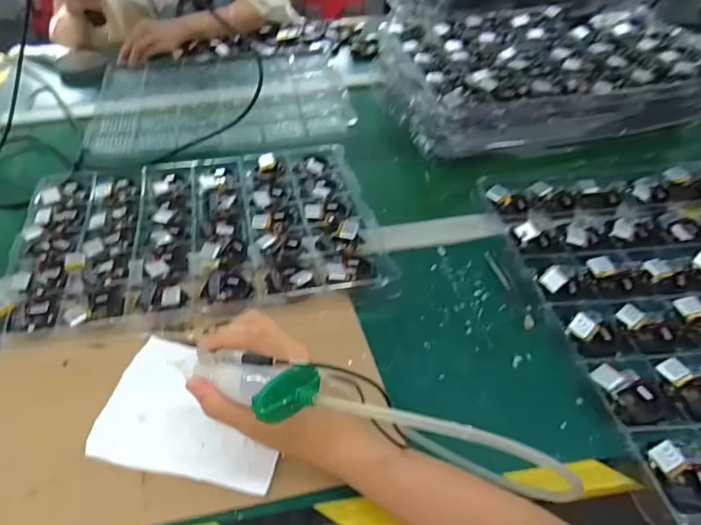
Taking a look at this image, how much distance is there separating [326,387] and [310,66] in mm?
717

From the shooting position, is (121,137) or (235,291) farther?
(121,137)

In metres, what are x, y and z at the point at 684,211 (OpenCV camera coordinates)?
(0.394, -0.058, 0.649)

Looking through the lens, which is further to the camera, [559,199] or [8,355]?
[559,199]

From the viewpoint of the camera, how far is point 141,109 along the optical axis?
2.713ft

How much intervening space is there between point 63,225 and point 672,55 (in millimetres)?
904

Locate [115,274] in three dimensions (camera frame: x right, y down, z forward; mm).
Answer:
(-272, 14, 524)

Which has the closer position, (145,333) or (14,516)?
(14,516)

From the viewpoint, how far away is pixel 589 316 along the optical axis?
521mm

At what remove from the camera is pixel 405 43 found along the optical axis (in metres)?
0.815

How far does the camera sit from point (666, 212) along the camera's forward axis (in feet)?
2.128

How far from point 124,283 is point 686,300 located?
59.2cm

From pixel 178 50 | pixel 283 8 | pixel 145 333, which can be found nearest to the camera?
pixel 145 333

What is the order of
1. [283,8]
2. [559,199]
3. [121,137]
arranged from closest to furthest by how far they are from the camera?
[559,199]
[121,137]
[283,8]

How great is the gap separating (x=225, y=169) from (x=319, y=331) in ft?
1.081

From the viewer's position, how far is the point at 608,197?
67.2cm

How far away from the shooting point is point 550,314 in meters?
0.510

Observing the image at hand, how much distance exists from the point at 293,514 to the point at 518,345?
0.276m

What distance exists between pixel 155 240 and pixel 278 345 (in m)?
0.316

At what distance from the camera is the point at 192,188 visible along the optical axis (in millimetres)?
662

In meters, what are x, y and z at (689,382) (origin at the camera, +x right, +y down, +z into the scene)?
(0.296, 0.109, 0.469)

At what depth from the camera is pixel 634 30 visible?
0.885m

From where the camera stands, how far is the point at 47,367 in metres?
0.436
